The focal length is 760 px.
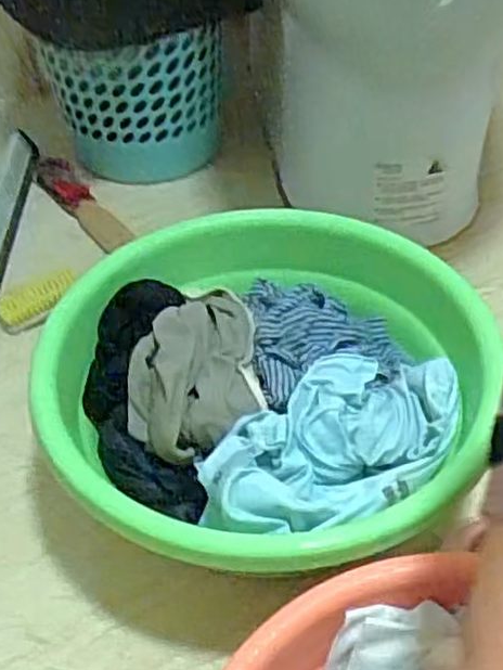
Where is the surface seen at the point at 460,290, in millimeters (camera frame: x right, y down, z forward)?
(184, -38, 673)

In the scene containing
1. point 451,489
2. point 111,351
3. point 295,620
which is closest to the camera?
point 295,620

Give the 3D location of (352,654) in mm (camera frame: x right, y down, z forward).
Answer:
(64, 202, 461)

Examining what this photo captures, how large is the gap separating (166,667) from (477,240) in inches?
23.02

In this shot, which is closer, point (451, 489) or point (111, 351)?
point (451, 489)

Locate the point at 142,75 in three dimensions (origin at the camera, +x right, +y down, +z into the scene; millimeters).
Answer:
(-118, -280, 880)

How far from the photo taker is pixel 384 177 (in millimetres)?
817

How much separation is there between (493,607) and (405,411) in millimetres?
283

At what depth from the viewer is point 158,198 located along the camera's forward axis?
0.98 metres

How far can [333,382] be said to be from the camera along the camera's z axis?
0.60 m

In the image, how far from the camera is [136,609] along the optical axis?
58.1 centimetres

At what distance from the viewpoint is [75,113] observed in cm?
92.0

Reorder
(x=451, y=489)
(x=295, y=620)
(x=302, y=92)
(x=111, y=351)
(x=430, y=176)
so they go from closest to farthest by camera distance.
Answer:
(x=295, y=620), (x=451, y=489), (x=111, y=351), (x=430, y=176), (x=302, y=92)

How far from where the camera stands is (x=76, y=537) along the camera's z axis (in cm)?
62.8

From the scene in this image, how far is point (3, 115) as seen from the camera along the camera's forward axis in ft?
3.66

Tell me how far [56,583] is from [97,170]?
565mm

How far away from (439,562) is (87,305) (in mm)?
356

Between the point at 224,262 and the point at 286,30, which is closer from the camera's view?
the point at 224,262

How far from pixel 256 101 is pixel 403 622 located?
67.3 centimetres

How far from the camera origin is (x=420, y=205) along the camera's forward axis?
851mm

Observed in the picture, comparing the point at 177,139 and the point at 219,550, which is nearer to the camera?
the point at 219,550

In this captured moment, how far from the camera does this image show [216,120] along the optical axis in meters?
0.96

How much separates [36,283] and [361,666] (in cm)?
51.7
